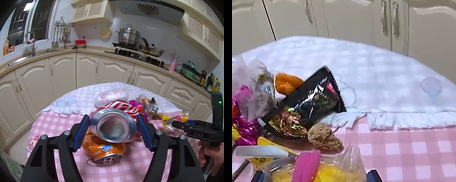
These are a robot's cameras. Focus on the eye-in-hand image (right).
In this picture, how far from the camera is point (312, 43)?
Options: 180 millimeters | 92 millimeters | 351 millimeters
351 millimeters
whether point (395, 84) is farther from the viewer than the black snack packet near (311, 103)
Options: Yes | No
Yes
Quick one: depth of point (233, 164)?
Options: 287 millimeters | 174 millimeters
174 millimeters
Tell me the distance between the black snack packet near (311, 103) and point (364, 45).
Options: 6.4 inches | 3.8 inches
6.4 inches
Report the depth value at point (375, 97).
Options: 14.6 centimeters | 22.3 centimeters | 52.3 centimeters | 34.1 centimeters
22.3 centimeters
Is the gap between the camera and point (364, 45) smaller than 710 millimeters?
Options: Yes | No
Yes
